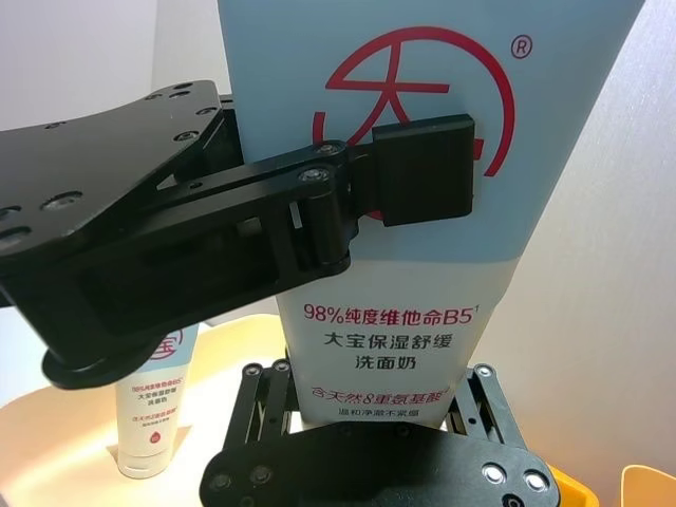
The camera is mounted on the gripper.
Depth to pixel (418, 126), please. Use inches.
2.8

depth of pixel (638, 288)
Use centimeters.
34.9

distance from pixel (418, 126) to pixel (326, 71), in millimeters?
18

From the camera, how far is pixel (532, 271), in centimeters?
39.5

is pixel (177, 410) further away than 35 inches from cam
no

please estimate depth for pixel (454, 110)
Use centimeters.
7.2

